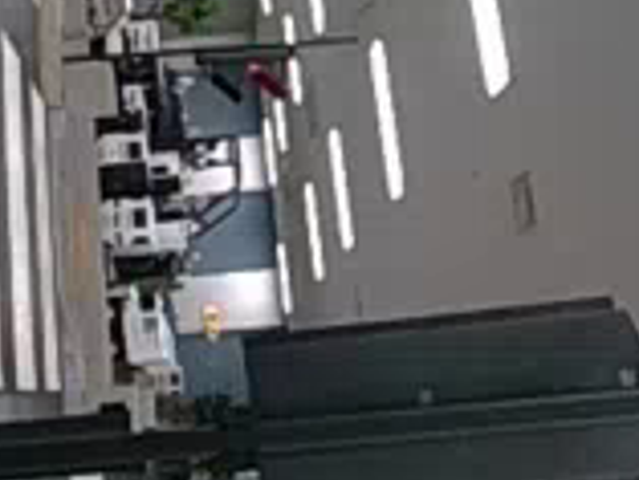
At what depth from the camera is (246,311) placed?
7.036 metres

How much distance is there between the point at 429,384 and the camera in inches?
66.98

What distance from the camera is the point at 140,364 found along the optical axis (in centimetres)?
665.6

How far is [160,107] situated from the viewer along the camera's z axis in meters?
6.948

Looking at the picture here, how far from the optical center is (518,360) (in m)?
1.744

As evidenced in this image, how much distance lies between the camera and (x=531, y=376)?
5.701ft

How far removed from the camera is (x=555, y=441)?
172.6cm

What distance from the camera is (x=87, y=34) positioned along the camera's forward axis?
648.6 centimetres

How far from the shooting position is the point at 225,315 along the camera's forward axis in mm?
7002
